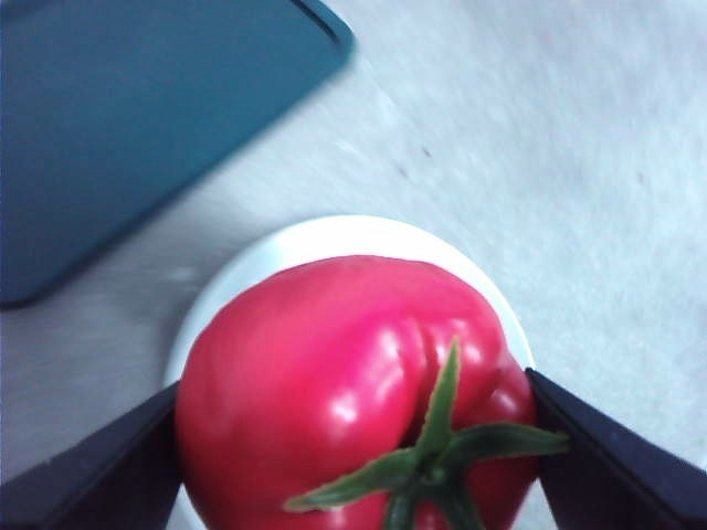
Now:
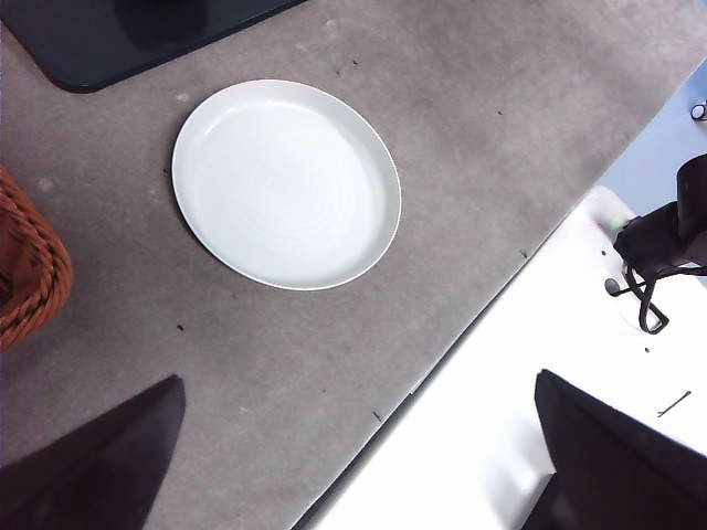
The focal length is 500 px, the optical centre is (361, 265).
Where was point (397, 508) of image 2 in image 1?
out of view
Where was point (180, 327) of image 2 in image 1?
out of view
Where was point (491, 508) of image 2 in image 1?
out of view
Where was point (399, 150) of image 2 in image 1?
[511, 278]
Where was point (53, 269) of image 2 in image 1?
out of view
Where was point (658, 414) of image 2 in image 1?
out of view
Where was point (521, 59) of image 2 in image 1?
[653, 89]
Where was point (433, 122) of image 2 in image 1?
[552, 218]
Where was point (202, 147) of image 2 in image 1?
hidden
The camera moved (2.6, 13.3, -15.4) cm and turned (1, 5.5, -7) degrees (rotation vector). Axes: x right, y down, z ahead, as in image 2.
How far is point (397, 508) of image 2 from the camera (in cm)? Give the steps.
In image 1: out of view, so can't triangulate
Depth by eye ≈ 36.7 cm
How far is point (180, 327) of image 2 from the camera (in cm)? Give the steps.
In image 1: out of view, so can't triangulate
Depth by eye ≈ 35.3 cm
